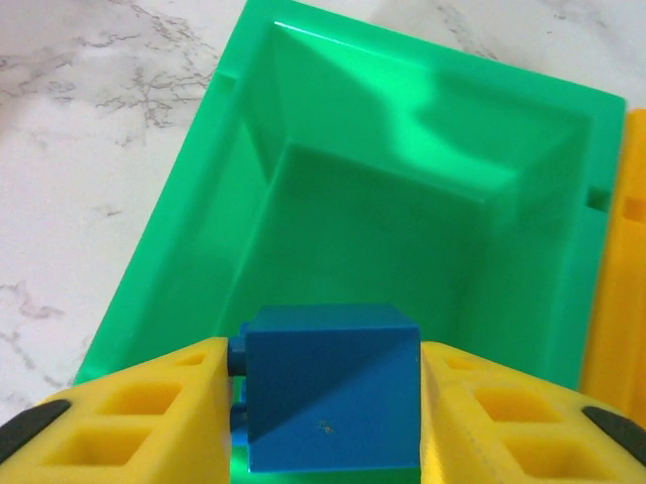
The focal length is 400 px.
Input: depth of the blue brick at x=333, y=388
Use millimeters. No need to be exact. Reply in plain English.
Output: Close to 86 mm.
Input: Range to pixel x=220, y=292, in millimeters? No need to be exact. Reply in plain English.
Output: I'd say 157 mm.
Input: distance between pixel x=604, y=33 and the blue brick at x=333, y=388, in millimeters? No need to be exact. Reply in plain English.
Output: About 245 mm.
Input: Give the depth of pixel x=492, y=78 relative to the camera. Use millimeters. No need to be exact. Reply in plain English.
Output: The depth is 118 mm.
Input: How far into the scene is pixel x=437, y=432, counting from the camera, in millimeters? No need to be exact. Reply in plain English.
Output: Close to 79 mm.
